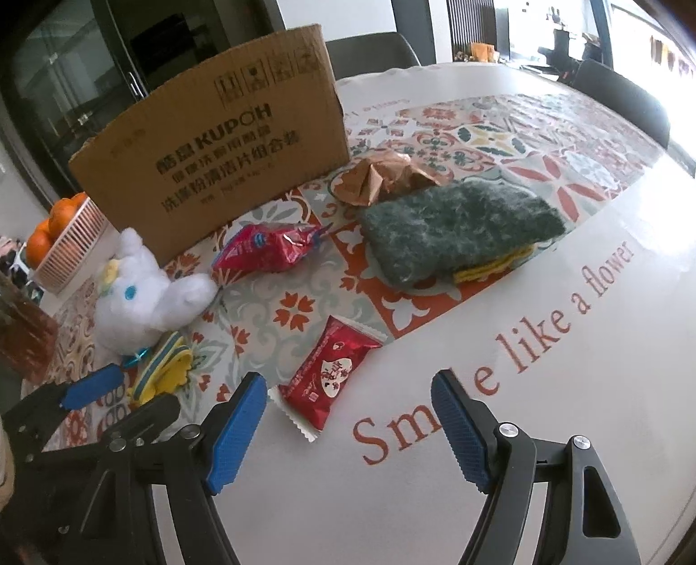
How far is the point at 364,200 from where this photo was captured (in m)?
0.193

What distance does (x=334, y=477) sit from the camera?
0.375 ft

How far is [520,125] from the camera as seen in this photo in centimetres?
28.7

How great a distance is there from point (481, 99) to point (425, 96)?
3.87 inches

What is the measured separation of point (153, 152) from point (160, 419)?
0.624ft

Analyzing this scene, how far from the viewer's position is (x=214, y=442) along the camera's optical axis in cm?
6.5

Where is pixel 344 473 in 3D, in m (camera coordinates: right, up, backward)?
(-0.002, -0.095, -0.115)

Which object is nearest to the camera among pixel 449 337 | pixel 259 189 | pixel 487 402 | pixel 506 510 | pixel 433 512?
pixel 506 510

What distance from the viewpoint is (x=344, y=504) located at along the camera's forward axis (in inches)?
4.14

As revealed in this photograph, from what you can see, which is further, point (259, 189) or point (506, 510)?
point (259, 189)

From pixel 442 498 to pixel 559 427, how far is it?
0.244 feet

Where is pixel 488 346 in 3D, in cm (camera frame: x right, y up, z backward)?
(7.9, -3.5, -13.9)

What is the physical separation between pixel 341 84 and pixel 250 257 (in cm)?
53.1

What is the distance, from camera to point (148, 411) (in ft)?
0.331

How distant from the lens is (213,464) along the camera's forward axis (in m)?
0.058

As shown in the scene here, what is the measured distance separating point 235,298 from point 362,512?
0.538 feet

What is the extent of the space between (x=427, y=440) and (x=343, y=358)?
60 mm

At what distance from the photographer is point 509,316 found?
146 mm

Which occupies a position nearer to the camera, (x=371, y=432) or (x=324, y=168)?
(x=371, y=432)

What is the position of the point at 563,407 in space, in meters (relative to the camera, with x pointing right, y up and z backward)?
(0.120, -0.066, -0.107)

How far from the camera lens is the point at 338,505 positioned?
105 millimetres

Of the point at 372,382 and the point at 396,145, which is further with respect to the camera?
the point at 396,145

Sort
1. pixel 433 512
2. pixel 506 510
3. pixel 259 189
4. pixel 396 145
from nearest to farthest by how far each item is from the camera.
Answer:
pixel 506 510 → pixel 433 512 → pixel 259 189 → pixel 396 145
